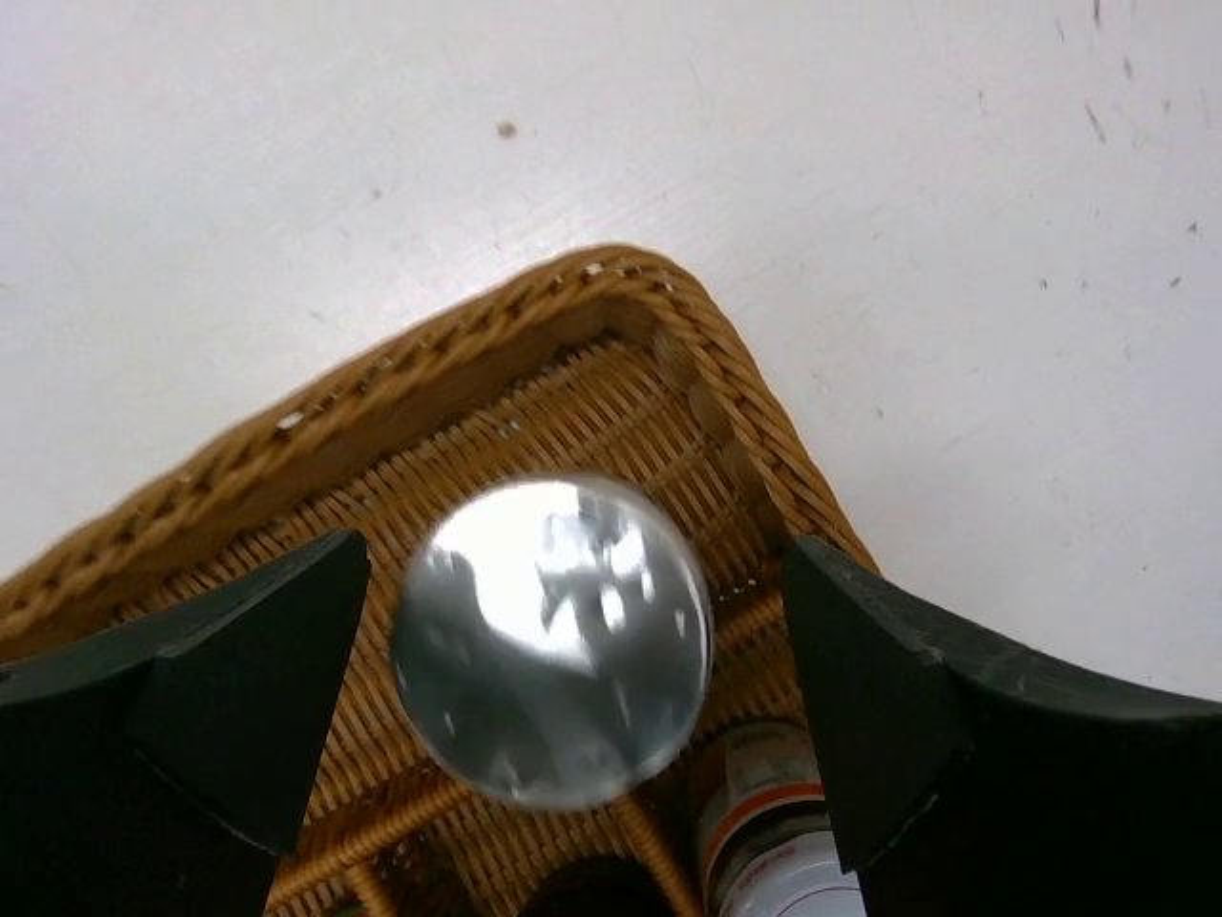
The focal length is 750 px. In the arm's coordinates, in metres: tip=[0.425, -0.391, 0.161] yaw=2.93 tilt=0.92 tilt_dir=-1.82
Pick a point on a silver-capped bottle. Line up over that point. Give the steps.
Silver-capped bottle: at (556, 640)
Spot straight below the gripper: (569, 550)
Error right in the image ≈ -0.003 m
Error up in the image ≈ -0.015 m
Image right, in the arm's axes = (cos(yaw), sin(yaw)) = (cos(2.93), sin(2.93)) = (-0.978, 0.210)
Image up, in the arm's axes = (-sin(yaw), cos(yaw)) = (-0.210, -0.978)
Move = error right · image right + error up · image up = -0.003 · (-0.978, 0.210) + (-0.015) · (-0.210, -0.978) = (0.006, 0.014) m
Target = tip + move = (0.425, -0.391) + (0.006, 0.014) = (0.431, -0.377) m
Distance to move = √(0.006² + 0.014²) = 0.015 m
Lined up already (within 0.02 m)? 0.015 < 0.02, so yes
